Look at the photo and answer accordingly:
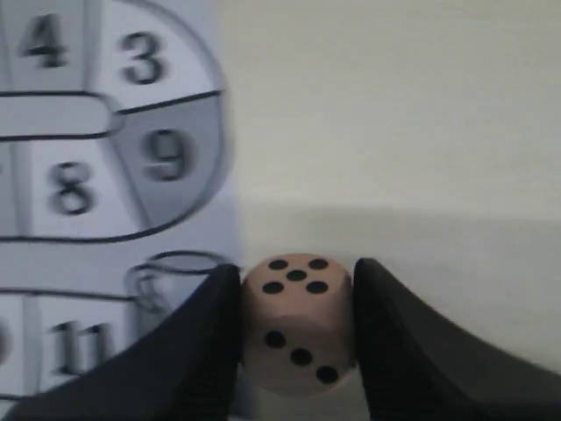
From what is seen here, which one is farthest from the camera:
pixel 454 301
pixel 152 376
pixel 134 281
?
pixel 134 281

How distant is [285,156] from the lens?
0.572ft

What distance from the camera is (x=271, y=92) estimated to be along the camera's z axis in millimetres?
178

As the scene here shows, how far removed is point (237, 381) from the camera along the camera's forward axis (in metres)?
0.169

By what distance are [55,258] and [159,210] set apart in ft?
0.166

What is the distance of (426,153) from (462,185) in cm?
1.8

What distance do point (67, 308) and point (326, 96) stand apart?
0.140 m

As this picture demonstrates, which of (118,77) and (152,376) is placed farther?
(118,77)

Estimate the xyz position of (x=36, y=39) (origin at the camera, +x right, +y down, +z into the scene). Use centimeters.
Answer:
(-10.8, -6.8, 19.5)

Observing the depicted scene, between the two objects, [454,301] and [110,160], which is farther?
[110,160]

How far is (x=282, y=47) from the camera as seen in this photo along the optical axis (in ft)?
0.585

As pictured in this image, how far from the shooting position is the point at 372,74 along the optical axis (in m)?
0.172

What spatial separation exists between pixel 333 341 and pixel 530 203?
3.89 inches

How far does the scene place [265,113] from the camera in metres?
0.177

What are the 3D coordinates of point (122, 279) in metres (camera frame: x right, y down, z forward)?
(-0.065, 0.036, 0.181)

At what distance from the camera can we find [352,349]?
111 millimetres

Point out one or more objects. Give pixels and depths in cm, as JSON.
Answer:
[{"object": "die", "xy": [297, 320], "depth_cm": 10.6}]

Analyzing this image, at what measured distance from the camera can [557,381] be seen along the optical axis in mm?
61
